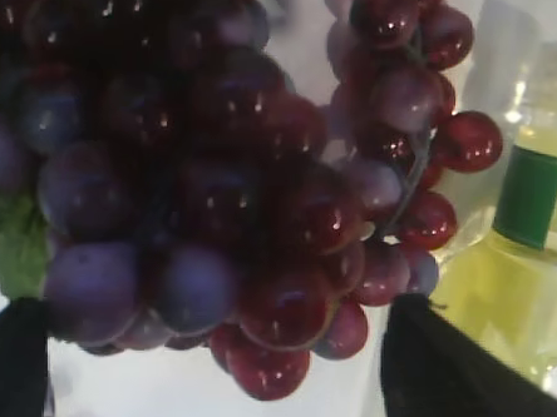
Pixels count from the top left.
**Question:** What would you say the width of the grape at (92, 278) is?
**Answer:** 16 mm

